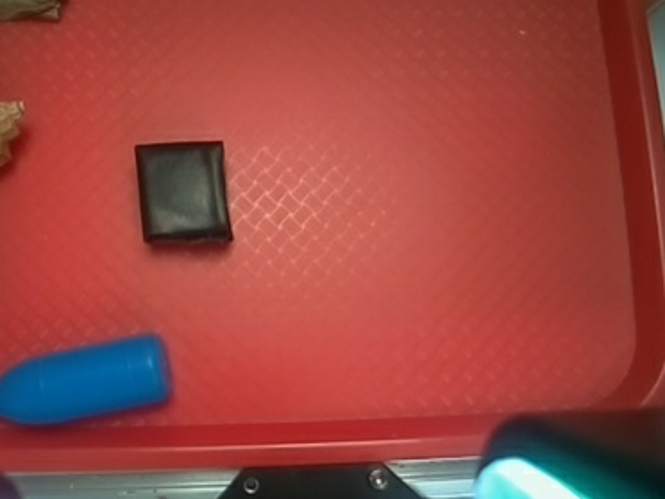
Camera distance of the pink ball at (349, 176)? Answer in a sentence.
I can't spot any pink ball.
